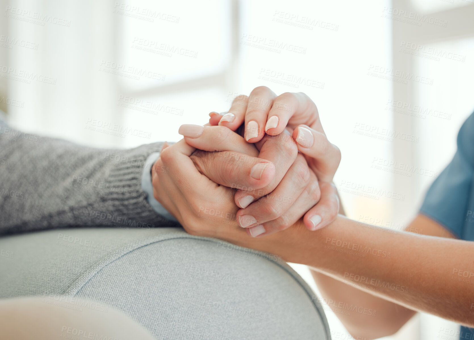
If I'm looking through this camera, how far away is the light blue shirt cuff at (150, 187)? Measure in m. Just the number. 0.390
